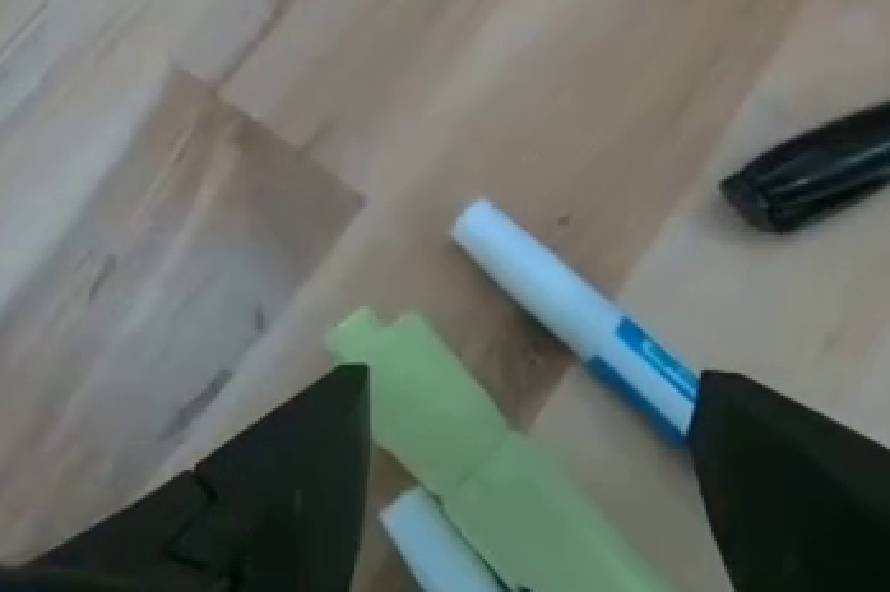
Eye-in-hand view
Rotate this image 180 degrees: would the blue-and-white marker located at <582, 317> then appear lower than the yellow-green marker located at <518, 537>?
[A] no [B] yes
B
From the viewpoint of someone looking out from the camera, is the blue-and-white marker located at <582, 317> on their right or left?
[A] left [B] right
B
